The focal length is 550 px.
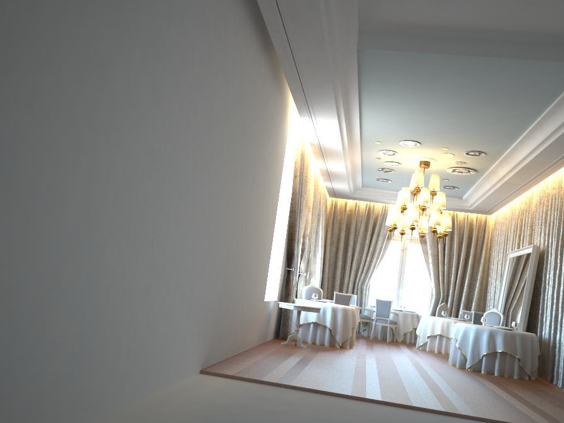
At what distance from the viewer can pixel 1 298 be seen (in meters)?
2.70

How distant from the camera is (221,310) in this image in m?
6.87

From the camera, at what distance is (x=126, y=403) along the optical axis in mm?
4324

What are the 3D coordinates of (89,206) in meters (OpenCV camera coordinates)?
(-1.19, -0.03, 3.42)

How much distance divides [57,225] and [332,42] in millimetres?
4750

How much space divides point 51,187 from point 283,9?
12.9 ft

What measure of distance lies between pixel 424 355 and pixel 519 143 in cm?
492

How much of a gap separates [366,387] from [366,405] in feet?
3.04

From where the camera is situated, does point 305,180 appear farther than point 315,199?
No

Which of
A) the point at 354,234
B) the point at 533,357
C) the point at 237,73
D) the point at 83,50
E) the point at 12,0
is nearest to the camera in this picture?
the point at 12,0

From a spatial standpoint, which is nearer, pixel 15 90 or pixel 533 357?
pixel 15 90

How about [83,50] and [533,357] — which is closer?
[83,50]

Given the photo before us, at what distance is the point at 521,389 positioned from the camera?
336 inches

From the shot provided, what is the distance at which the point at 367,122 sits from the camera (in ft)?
34.3

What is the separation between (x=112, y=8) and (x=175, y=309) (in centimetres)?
280

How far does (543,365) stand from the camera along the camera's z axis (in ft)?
35.0

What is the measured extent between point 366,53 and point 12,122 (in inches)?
226

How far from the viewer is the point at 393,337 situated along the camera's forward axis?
15.3 metres

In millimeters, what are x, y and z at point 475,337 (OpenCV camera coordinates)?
(3638, 2365, 10379)

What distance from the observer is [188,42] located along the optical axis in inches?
188

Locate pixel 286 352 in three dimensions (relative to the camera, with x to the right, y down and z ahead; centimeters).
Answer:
(7, 233, 913)

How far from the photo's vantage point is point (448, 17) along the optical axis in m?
6.77

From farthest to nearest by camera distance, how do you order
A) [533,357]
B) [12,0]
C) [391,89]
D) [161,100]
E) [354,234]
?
[354,234] > [533,357] > [391,89] > [161,100] > [12,0]
